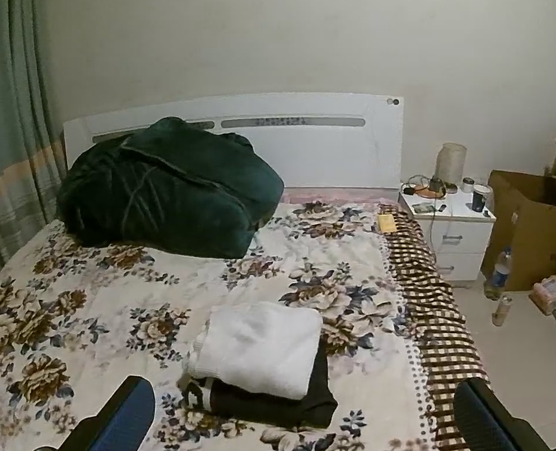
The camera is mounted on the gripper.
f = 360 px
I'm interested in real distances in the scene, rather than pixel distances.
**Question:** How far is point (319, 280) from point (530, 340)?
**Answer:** Between point (319, 280) and point (530, 340), the distance is 1.19 meters.

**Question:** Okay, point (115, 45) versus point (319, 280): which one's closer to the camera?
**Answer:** In the comparison between point (115, 45) and point (319, 280), the closer to the camera is point (319, 280).

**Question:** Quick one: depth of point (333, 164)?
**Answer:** From the viewpoint of this photo, point (333, 164) is 1.71 meters away.

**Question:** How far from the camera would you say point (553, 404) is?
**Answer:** The distance from the camera to point (553, 404) is 1.04 meters.

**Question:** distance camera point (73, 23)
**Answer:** The photo places point (73, 23) at a depth of 1.53 meters.

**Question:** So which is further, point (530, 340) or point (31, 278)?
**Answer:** Of the pair point (530, 340) and point (31, 278), the one farther out is point (530, 340).

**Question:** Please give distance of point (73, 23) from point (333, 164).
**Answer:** The distance of point (73, 23) from point (333, 164) is about 1.65 meters.

